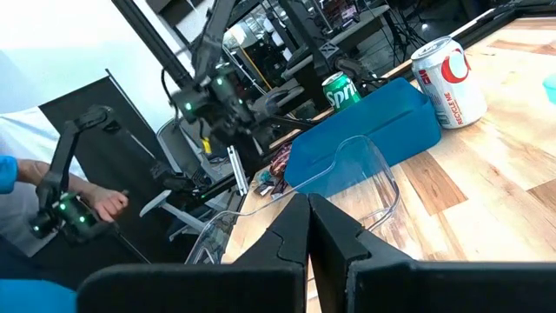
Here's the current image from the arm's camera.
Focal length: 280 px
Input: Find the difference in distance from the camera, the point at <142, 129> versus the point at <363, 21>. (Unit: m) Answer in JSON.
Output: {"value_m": 1.04}
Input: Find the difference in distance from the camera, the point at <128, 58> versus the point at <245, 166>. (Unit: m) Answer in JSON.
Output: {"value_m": 1.97}
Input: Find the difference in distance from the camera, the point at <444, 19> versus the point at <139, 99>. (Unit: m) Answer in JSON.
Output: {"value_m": 0.50}
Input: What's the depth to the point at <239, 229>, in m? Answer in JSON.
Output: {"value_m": 0.58}
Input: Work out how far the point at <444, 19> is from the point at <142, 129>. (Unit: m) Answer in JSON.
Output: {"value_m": 3.39}
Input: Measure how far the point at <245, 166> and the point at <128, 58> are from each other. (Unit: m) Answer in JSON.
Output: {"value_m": 2.64}
